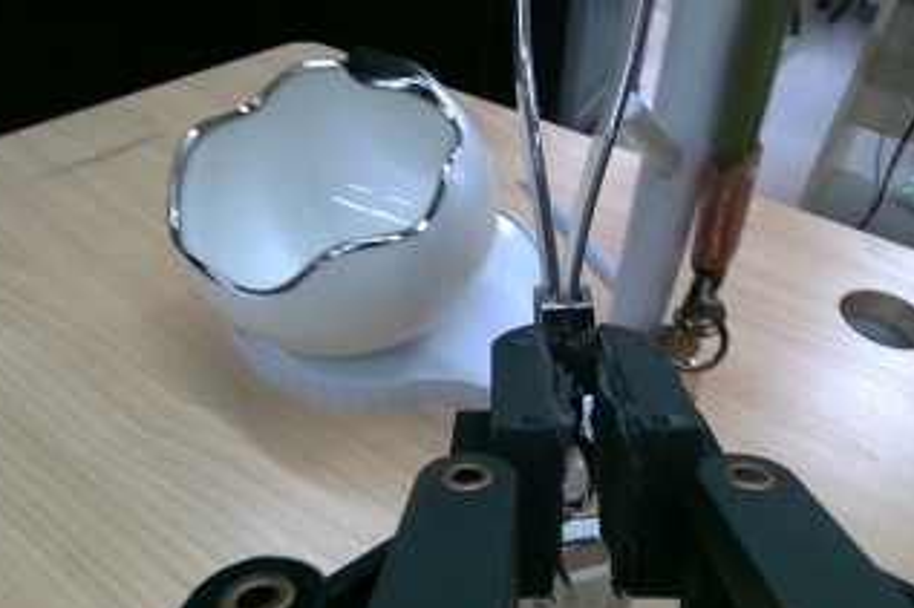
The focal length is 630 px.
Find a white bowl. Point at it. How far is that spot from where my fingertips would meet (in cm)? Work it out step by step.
Where the fingertips would meet: at (569, 381), depth ≈ 11.2 cm
White bowl: at (333, 185), depth ≈ 31.0 cm
Forward = object depth − fingertip depth = 31.0 − 11.2 = 19.8 cm
Right of the fingertips ≈ -10.1 cm
Down from the fingertips ≈ -8.5 cm
Straight-line distance = √(forward² + right² + down²) = √(19.8² + (-10.1)² + (-8.5)²) = 23.8 cm
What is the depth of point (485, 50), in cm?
130.4
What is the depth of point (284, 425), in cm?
26.7
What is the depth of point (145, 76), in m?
0.962
